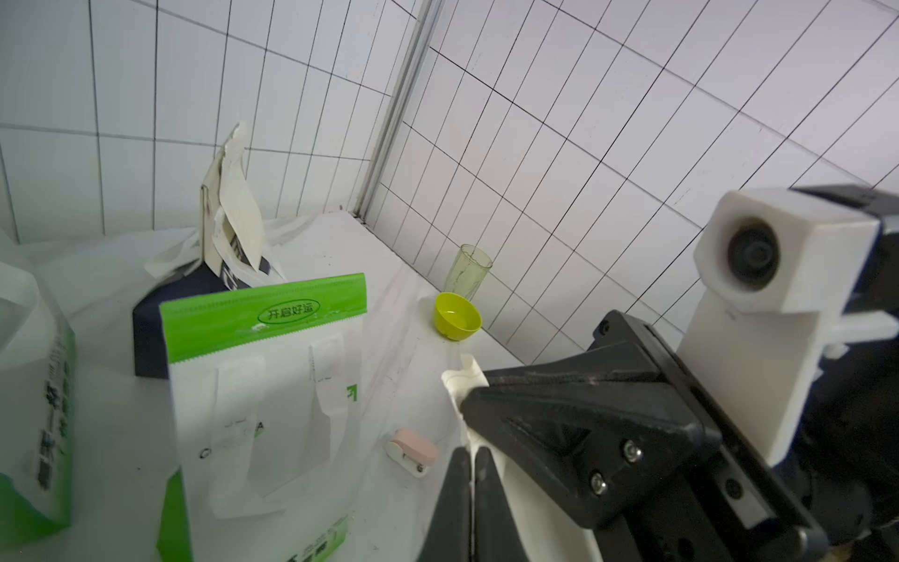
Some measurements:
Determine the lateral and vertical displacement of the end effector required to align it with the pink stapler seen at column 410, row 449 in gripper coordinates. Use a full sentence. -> To center the pink stapler seen at column 410, row 449 on the tool axis, the gripper moves 0.074 m to the left and 0.294 m down.
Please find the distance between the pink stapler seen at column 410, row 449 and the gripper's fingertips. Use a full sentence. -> The Euclidean distance from the gripper fingertips to the pink stapler seen at column 410, row 449 is 0.376 m.
